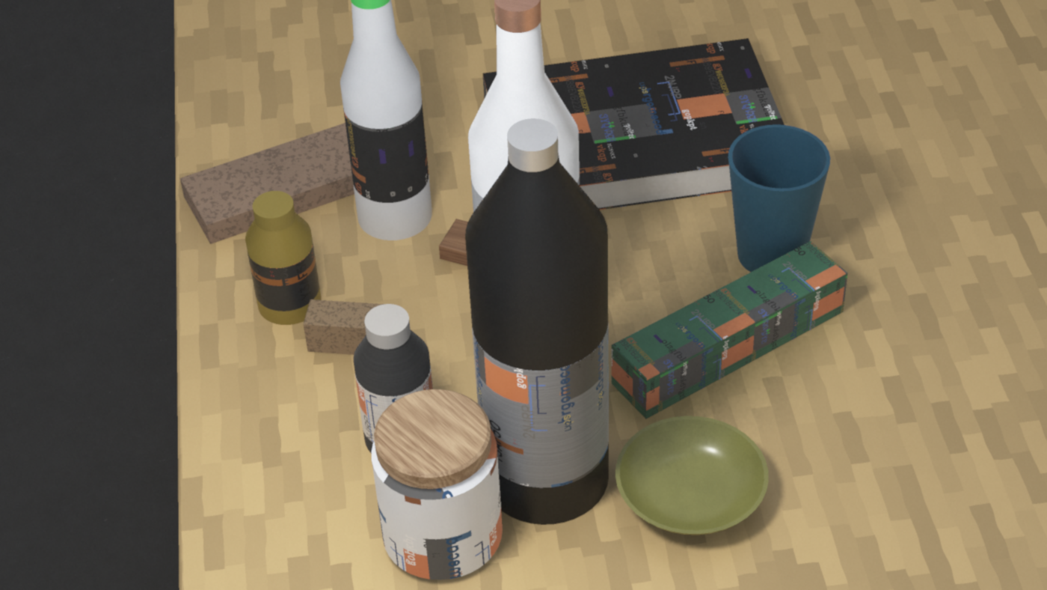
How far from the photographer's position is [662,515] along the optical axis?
1307 millimetres

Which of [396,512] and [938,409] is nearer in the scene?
[396,512]

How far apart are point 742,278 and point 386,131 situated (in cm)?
28.9

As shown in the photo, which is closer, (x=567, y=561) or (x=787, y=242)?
(x=567, y=561)

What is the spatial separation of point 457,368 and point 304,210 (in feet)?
0.715

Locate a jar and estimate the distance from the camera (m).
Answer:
[437, 484], 1.209 m

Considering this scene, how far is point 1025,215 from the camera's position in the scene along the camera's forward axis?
1.514 m

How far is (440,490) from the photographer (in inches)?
47.82

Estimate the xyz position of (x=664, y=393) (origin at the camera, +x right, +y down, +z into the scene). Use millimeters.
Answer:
(101, 70, 1369)

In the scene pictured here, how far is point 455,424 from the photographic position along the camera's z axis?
123.2 centimetres

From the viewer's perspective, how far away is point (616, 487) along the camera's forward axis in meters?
1.332

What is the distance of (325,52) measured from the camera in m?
1.694

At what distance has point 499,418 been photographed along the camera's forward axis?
1.250 meters

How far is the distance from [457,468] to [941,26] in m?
0.723

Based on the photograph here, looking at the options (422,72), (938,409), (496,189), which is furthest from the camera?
(422,72)

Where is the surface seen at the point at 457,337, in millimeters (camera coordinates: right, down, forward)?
(-50, 32, 1440)

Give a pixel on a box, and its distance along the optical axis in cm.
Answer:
(335, 326), 141.1 cm

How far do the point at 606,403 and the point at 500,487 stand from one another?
0.097 m

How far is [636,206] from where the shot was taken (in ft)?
5.043
